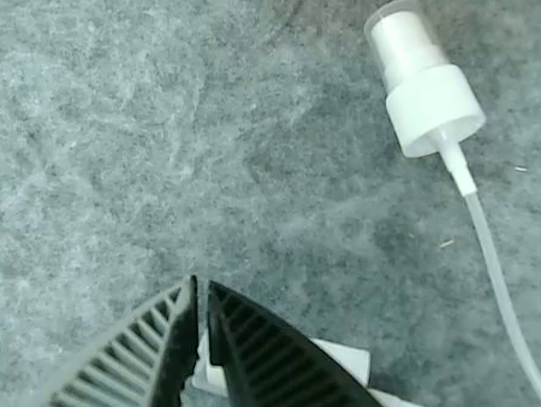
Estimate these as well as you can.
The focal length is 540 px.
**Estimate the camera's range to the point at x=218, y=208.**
7.2 inches.

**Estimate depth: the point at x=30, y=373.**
6.7 inches.

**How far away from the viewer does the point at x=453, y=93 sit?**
6.3 inches.

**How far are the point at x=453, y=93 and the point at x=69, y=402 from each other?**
5.1 inches.

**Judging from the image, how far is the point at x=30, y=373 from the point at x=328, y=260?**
4.0 inches.

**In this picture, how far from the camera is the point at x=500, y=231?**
7.2 inches.

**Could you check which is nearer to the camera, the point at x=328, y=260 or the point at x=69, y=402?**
The point at x=69, y=402.

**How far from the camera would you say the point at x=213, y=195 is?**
7.3 inches.

